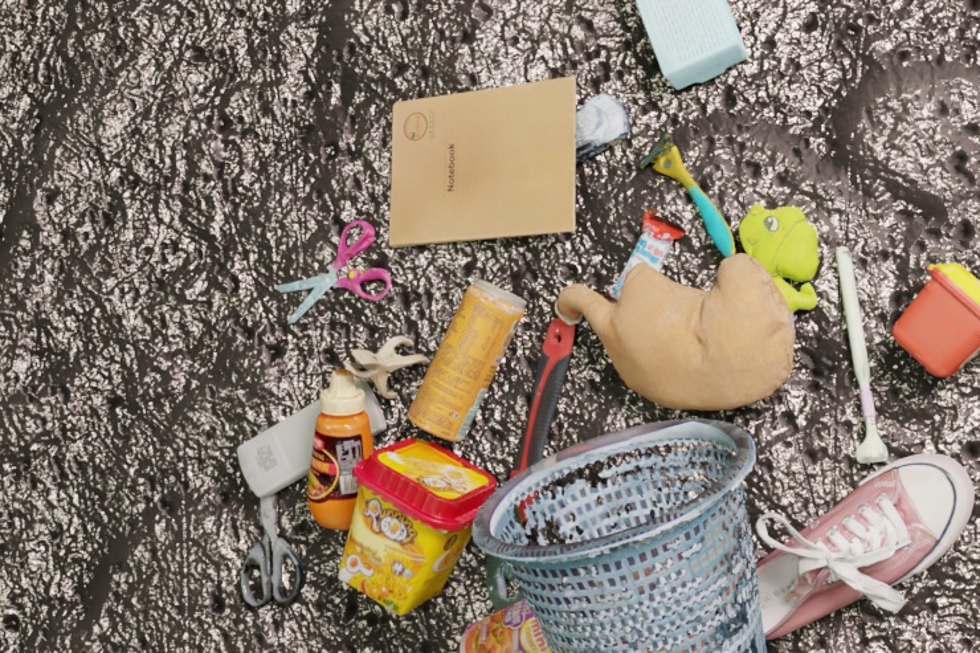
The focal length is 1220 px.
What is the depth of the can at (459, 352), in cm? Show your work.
Edge pixels: (501, 289), (432, 435)
Actual size across the view ~ 15.1 cm
Size in the image = sqrt((501 - 432)**2 + (435 - 289)**2) = 161 px
Distance from the camera = focal length * actual size / size in the image = 1220 * 15.1 / 161 = 114.4 cm
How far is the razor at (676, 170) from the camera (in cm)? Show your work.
Edge pixels: (645, 156), (735, 252)
Actual size across the view ~ 12.0 cm
Size in the image = sqrt((735 - 645)**2 + (252 - 156)**2) = 132 px
Distance from the camera = focal length * actual size / size in the image = 1220 * 12.0 / 132 = 110.9 cm
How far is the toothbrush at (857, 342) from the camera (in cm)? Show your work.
Edge pixels: (848, 248), (868, 464)
Actual size across the view ~ 18.8 cm
Size in the image = sqrt((868 - 848)**2 + (464 - 248)**2) = 217 px
Distance from the camera = focal length * actual size / size in the image = 1220 * 18.8 / 217 = 105.7 cm
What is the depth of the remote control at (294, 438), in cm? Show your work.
Edge pixels: (243, 477), (377, 399)
Actual size across the view ~ 15.1 cm
Size in the image = sqrt((377 - 243)**2 + (477 - 399)**2) = 155 px
Distance from the camera = focal length * actual size / size in the image = 1220 * 15.1 / 155 = 118.9 cm
